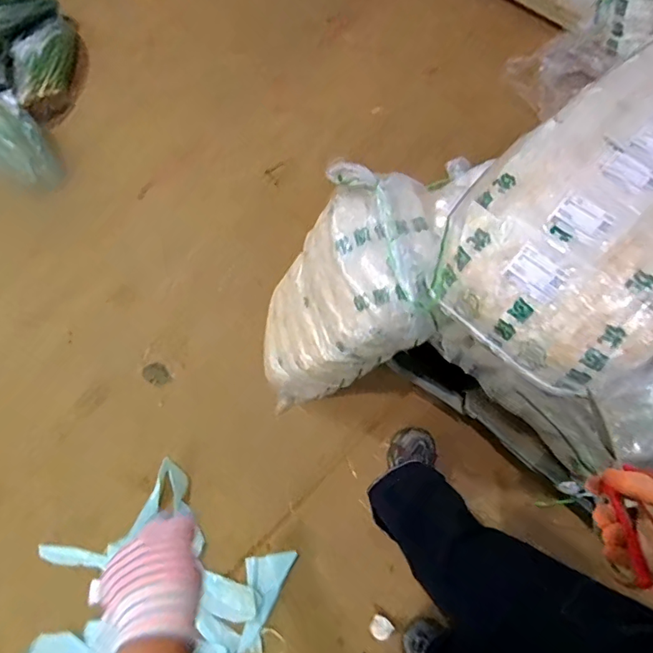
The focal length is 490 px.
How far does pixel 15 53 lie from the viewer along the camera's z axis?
161.5cm

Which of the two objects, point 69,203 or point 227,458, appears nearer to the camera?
point 227,458

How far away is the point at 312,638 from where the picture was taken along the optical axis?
114.3cm

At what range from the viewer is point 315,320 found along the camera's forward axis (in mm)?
995

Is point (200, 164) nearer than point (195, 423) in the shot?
No

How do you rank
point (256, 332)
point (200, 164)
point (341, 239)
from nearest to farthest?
point (341, 239)
point (256, 332)
point (200, 164)

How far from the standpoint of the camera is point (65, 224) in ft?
5.314

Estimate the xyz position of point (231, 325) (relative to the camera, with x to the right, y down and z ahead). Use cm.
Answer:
(-31.2, 0.1, 157.6)

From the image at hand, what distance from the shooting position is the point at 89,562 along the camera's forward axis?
1208 millimetres

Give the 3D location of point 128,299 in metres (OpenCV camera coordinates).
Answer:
(-0.660, -0.086, 1.611)

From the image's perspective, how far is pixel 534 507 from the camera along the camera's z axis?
1156 millimetres

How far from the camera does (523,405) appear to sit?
1.035 metres

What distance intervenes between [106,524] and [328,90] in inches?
61.82

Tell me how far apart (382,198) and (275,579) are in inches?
36.45

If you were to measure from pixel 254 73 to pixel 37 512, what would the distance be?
1552 millimetres

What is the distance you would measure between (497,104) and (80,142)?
1396 mm

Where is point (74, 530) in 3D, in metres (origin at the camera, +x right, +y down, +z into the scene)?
(-0.725, 0.586, 1.337)

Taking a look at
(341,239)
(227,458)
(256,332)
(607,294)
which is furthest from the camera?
(256,332)

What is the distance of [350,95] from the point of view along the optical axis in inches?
69.31

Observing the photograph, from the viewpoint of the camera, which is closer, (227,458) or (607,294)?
(607,294)

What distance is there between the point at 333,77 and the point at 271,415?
1180mm

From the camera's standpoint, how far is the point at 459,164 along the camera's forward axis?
110.1cm

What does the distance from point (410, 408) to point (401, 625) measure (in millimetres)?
508
